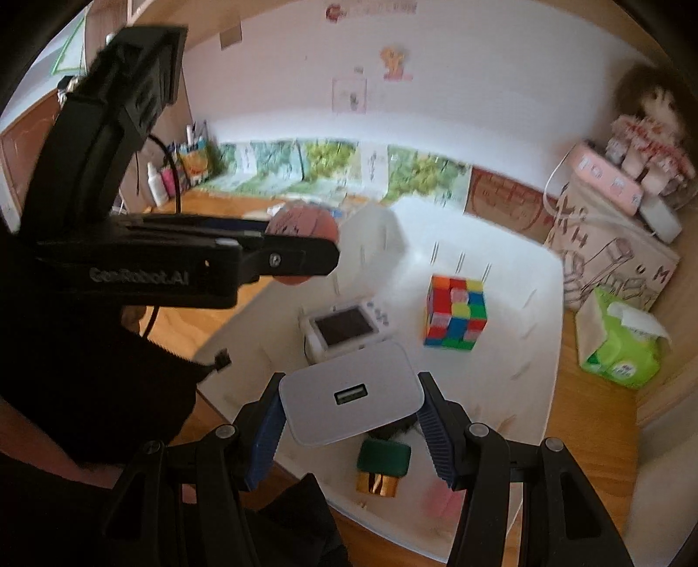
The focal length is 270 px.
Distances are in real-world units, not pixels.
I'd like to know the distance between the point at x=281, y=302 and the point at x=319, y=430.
16.4 centimetres
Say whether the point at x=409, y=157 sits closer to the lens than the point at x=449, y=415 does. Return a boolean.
false
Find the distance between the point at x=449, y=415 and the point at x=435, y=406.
0.6 centimetres
